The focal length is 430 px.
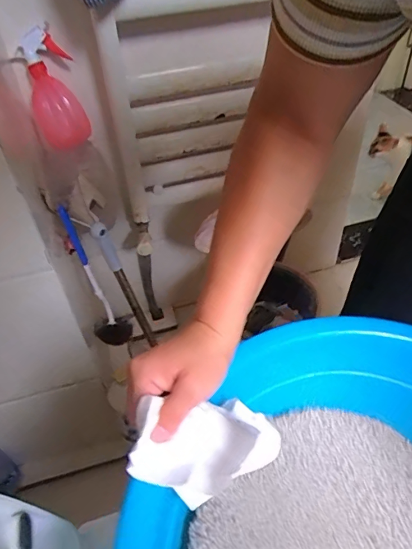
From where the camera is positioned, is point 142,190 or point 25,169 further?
point 142,190

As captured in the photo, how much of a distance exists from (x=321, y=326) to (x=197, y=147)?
55.4cm

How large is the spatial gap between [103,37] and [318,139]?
1.628 ft

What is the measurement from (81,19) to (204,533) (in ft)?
2.73

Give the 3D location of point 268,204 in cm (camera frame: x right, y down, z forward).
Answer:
(5.6, -6.2, 37.9)

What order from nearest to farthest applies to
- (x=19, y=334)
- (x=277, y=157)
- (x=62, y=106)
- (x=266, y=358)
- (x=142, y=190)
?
(x=277, y=157), (x=266, y=358), (x=19, y=334), (x=62, y=106), (x=142, y=190)

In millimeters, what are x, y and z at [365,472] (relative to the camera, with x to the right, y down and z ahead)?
(179, 221, 478)

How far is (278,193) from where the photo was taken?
380mm

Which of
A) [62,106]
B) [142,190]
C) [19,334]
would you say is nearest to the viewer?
[19,334]

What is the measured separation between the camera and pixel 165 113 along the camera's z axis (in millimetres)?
829

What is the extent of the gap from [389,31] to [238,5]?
622mm

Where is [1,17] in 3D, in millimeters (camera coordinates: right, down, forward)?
(-330, -415, 691)

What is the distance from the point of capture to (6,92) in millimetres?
721

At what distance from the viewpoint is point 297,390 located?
0.49 meters

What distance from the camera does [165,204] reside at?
100.0 centimetres

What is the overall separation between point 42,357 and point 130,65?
54.0cm

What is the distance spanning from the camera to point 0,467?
902mm

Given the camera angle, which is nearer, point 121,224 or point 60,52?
point 60,52

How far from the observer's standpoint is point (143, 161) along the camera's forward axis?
89.3 cm

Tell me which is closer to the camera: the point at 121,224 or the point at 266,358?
the point at 266,358

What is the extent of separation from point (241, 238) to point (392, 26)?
18.8 cm

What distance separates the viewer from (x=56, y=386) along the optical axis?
0.82m

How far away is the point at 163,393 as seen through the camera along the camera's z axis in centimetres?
34.8
